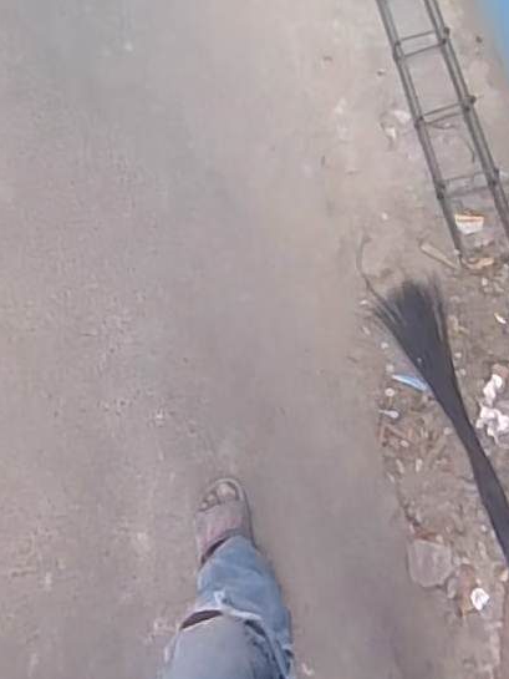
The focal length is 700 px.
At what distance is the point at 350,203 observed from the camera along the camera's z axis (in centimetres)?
171.4

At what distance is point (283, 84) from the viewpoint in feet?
5.850

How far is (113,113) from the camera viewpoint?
1752 mm

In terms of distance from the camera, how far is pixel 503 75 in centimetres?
175.5

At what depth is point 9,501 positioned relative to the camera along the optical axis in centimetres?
150.0

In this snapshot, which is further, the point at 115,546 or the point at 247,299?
the point at 247,299

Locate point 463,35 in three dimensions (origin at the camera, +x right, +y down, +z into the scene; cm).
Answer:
(56.3, -81.8, 182.4)

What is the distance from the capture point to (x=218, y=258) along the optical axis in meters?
1.633

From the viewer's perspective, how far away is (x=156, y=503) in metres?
1.486

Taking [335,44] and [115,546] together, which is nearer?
[115,546]

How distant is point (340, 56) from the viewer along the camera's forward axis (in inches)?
71.50

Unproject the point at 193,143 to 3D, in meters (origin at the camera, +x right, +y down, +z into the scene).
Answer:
(-0.153, -0.490, 1.715)

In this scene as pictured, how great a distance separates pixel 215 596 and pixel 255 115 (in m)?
1.173

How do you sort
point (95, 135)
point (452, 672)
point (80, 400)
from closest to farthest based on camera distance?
point (452, 672) < point (80, 400) < point (95, 135)

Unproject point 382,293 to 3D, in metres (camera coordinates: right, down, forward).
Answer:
(0.302, -0.110, 1.634)

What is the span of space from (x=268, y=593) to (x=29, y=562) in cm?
53.8

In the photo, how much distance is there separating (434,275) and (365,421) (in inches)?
14.99

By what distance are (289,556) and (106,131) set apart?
1101 millimetres

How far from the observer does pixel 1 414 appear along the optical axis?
1550 millimetres

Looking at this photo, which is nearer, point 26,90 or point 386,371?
point 386,371

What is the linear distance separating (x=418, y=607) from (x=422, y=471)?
0.268m

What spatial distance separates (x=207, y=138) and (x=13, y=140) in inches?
19.44

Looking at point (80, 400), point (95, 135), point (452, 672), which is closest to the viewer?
point (452, 672)
